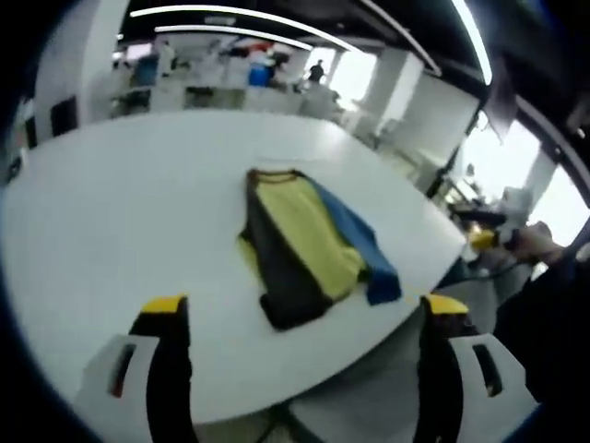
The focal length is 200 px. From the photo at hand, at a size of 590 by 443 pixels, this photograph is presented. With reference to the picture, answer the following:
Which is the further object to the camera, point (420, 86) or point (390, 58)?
point (420, 86)

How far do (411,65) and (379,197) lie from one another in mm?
4539

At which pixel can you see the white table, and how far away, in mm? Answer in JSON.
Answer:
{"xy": [138, 203], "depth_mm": 319}

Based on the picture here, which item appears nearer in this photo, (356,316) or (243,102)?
(356,316)

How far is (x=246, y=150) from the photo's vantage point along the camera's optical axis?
62.0 cm

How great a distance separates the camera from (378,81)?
3588 millimetres

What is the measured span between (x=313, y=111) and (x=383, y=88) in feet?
8.482

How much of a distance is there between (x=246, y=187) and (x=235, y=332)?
328 millimetres

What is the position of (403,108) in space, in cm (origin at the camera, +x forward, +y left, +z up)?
(370.6, -239.5, 257.1)

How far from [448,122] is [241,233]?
498.9cm

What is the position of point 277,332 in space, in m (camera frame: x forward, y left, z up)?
(0.245, 0.037, -0.167)

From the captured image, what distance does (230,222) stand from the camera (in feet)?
1.227

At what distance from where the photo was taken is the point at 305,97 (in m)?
2.374

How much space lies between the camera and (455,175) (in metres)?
0.883

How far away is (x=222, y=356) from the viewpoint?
194mm

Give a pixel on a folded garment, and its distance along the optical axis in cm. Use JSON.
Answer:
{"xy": [309, 245], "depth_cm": 37.9}

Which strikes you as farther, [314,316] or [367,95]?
[367,95]

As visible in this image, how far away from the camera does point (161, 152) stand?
473 millimetres

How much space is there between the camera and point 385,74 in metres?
3.354
